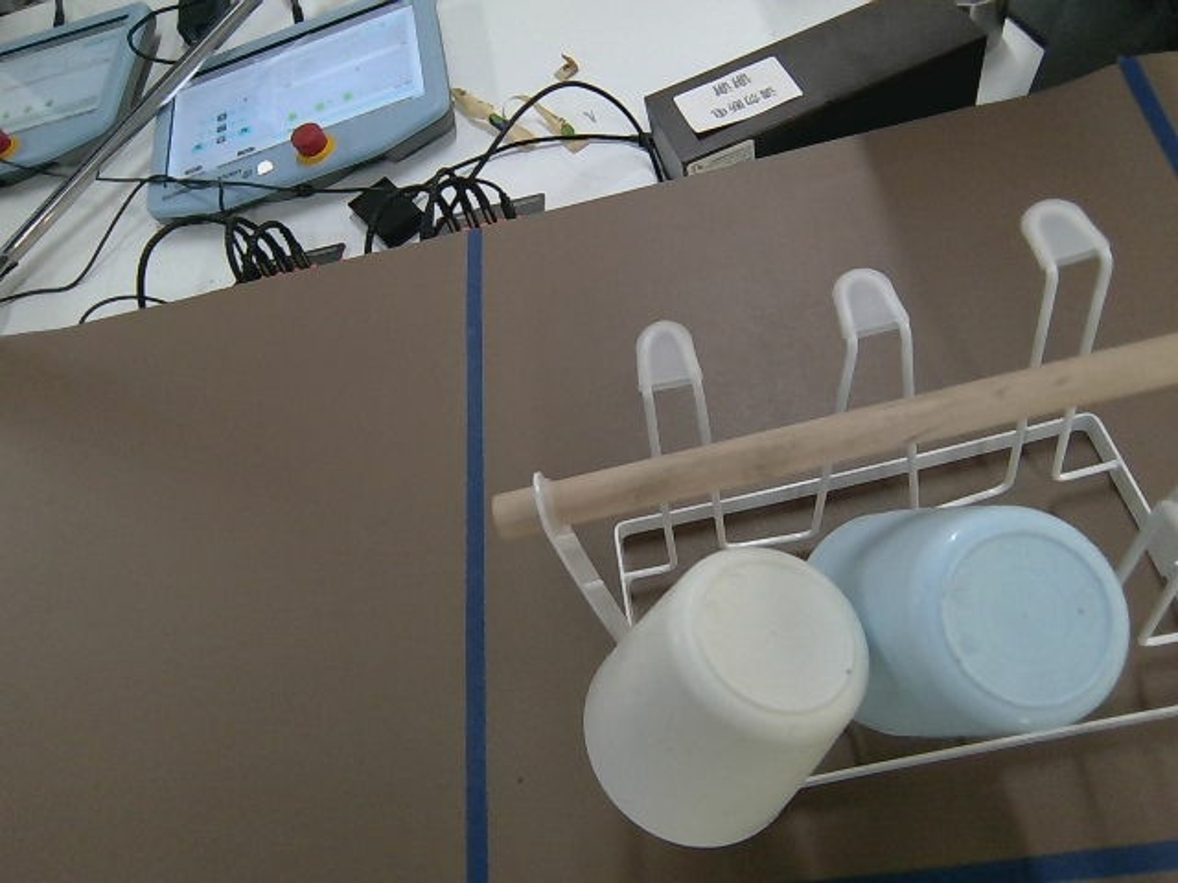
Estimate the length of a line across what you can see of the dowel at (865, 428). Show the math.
True size ≈ 1.3 cm
Edge pixels: (861, 409), (872, 454)
Apparent size = √((872 − 861)² + (454 − 409)²) = 46 px
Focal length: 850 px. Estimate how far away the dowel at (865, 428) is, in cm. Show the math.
Distance = focal length × true size / apparent size = 850 × 1.3 / 46 = 24.0 cm
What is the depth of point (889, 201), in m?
0.49
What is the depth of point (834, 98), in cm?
59.0
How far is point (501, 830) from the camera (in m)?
0.37
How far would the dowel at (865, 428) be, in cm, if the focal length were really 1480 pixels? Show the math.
Distance = focal length × true size / apparent size = 1480 × 1.3 / 46 = 41.8 cm
